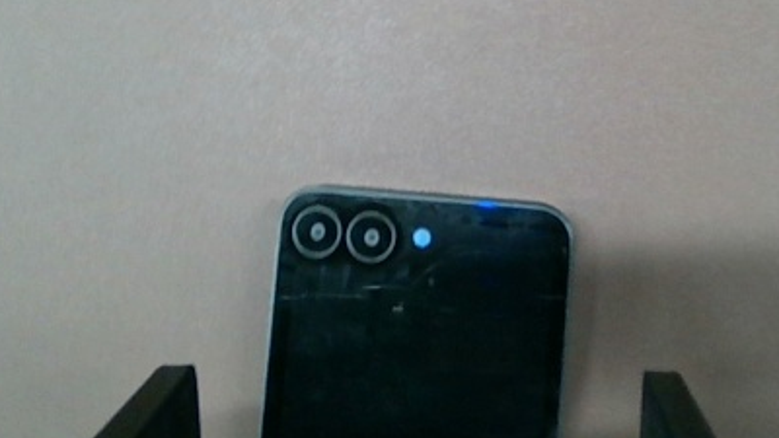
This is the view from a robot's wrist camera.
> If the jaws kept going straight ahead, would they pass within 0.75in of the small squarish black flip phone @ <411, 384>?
yes
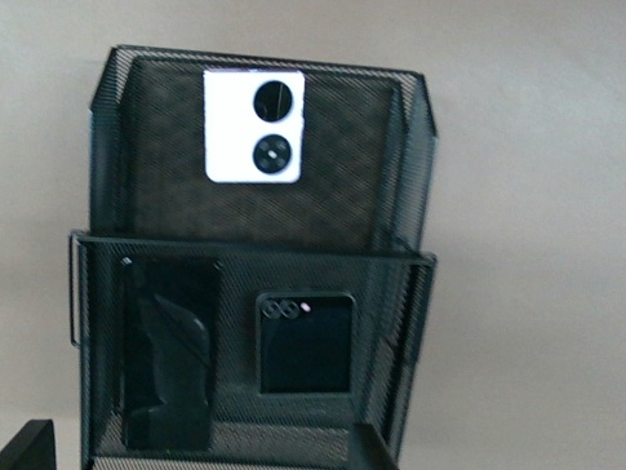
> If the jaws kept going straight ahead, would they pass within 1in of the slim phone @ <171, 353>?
no
